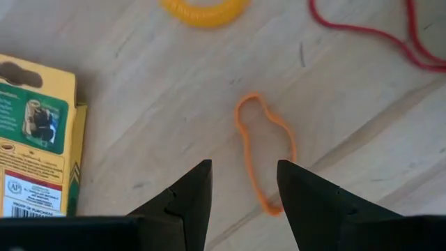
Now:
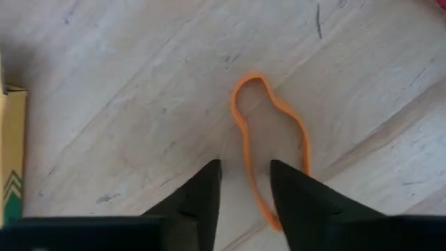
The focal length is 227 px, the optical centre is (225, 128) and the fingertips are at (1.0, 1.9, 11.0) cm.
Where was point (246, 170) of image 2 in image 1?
[246, 167]
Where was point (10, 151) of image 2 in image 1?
[75, 148]
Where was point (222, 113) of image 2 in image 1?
[228, 122]
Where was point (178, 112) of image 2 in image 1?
[195, 120]
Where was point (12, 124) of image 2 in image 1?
[77, 128]
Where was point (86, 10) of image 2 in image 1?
[130, 48]
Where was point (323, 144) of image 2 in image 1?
[306, 148]
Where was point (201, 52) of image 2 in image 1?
[213, 77]
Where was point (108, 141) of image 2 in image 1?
[142, 142]
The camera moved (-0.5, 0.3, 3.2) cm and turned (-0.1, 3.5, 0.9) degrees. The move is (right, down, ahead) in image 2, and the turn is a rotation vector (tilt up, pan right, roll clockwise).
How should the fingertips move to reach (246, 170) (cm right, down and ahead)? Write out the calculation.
Same point in image 1: (246, 167)
Lens distortion: small
Without the rotation = (246, 167) rotated by (0.1, -3.5, -0.9) degrees = (233, 166)
Disparity in x = 233 - 246 = -13 px
Pixels from centre = 233 - 225 = 8 px
Depth = (focal length × move right - pixels from centre × move ahead) / disparity = (227 × (-0.5) - 8 × 3.2) / (-13) = (-113.5 - 25.6) / (-13) = -139.1 / (-13) = 10.7 cm
Right of the camera = (x - centre x) × depth / focal length = (246 - 225) × 10.7 / 227 = 1.0 cm
Down from the camera = (y - centre y) × depth / focal length = (170 - 128) × 10.7 / 227 = 2.0 cm
From the fingertips = (right, down, depth) - fingertips = (1.0, 2.0, 10.7) - (1.0, 1.9, 11.0) = (0.0, 0.1, -0.3) cm
Is that point where the fingertips would close? yes
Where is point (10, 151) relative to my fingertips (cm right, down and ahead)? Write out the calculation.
Same point in image 1: (75, 148)
Lens distortion: small
Without the rotation = (75, 148) rotated by (0.1, -3.5, -0.9) degrees = (55, 151)
Disparity in x = 55 - 10 = 45 px
Pixels from centre = 55 - 225 = -170 px
Depth = (focal length × move right - pixels from centre × move ahead) / disparity = (227 × (-0.5) - (-170) × 3.2) / 45 = (-113.5 - (-544)) / 45 = 430.5 / 45 = 9.6 cm
Right of the camera = (x - centre x) × depth / focal length = (10 - 225) × 9.6 / 227 = -9.1 cm
Down from the camera = (y - centre y) × depth / focal length = (151 - 128) × 9.6 / 227 = 1.0 cm
From the fingertips = (right, down, depth) - fingertips = (-9.1, 1.0, 9.6) - (1.0, 1.9, 11.0) = (-10.1, -0.9, -1.4) cm
Is that point where the fingertips would close? no
